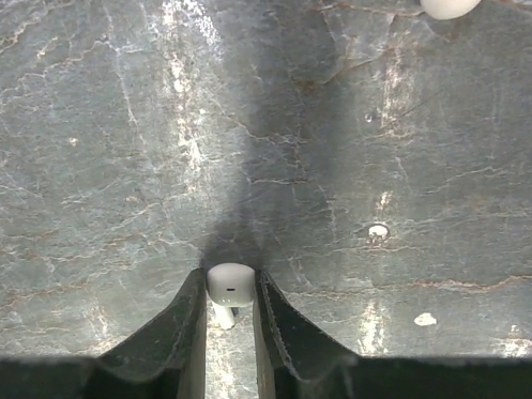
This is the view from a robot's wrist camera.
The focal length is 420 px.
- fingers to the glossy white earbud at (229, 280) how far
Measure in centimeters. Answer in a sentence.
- The glossy white earbud at (229, 280) lies roughly 0.3 cm from the fingertips.
